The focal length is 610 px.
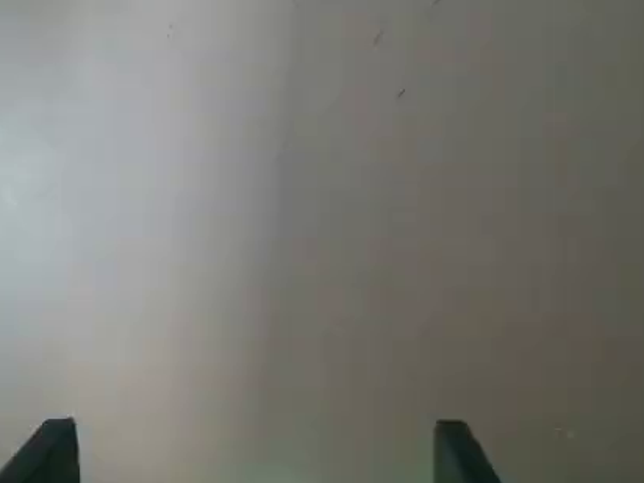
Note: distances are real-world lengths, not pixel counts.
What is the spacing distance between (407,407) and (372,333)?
0.313 ft

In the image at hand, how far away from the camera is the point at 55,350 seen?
0.65 m

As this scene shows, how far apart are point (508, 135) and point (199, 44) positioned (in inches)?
12.05

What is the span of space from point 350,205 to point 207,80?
0.604 feet

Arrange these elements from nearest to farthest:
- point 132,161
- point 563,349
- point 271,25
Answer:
point 271,25, point 132,161, point 563,349

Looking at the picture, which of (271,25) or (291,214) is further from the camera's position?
(291,214)

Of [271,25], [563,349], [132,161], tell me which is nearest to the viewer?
[271,25]

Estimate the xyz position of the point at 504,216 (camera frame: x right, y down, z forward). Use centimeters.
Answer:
(18.0, -2.5, 60.6)

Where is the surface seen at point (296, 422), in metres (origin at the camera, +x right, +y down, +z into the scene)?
(-0.029, 0.199, 0.673)

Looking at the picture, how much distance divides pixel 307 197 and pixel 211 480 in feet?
1.14

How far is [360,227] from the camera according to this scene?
60.8 cm

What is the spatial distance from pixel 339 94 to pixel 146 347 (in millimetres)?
334

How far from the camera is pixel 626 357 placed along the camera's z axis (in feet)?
2.14

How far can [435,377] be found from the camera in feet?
2.16

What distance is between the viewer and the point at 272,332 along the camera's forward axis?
641 millimetres

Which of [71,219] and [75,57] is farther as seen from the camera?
[71,219]

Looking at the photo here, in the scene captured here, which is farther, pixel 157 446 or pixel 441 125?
pixel 157 446

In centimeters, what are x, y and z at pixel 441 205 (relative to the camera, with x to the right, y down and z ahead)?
(11.7, -3.6, 60.3)

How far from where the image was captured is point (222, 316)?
636 mm

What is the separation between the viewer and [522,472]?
0.69 metres

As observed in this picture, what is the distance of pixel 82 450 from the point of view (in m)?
0.68

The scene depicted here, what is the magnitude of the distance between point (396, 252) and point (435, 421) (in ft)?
0.66

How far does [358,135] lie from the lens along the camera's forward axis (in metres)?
0.58
